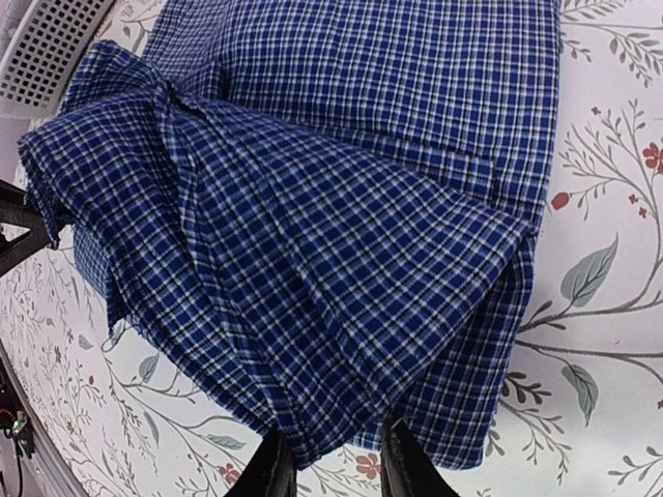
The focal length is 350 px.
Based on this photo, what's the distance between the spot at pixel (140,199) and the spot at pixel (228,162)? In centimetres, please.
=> 3.0
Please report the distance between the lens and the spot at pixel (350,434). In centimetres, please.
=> 8.2
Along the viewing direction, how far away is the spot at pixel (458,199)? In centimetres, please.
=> 11.3
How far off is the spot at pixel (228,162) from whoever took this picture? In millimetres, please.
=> 100
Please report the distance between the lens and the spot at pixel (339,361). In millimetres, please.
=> 95
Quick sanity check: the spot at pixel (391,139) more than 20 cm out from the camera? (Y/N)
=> N.
